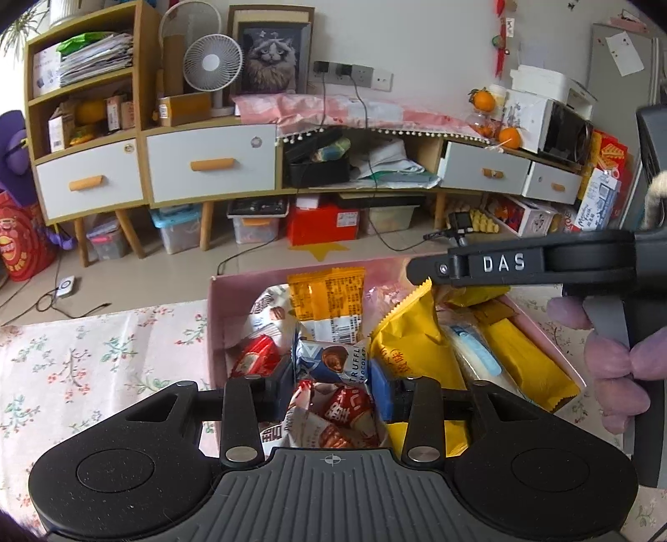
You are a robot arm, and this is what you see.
<question>How far away from the viewer does the blue truffle chocolate packet at pixel <332, 361> sit? (in centimetres) No need to be exact. Number only.</question>
<answer>14</answer>
<question>The surface at <561, 103> is it farther from camera than the floral tablecloth at pixel <84, 367>? (Y/N)</question>
<answer>Y</answer>
<question>distance camera the orange packet at pixel <325, 292>
(in centimetres) No need to be exact. Number only.</question>
<answer>19</answer>
<question>How much distance separates the camera from the surface at <227, 426>? (in centimetres) No need to be exact. Number only.</question>
<answer>7</answer>
<question>Depth comparison between the surface at <396, 365> and the surface at <479, 149>: which is farther?</question>
<answer>surface at <479, 149></answer>
<question>what is distance of the surface at <103, 274> to the camera
(in centimetres) No need to be exact. Number only.</question>
<answer>77</answer>
<question>How far off is the surface at <377, 134> from whoever took this picture? (in centimetres) No need to be exact. Number only.</question>
<answer>90</answer>
<question>How far away does the surface at <365, 58> sit from the point where this was shot? (in centimetres) No need to be exact. Number only.</question>
<answer>89</answer>
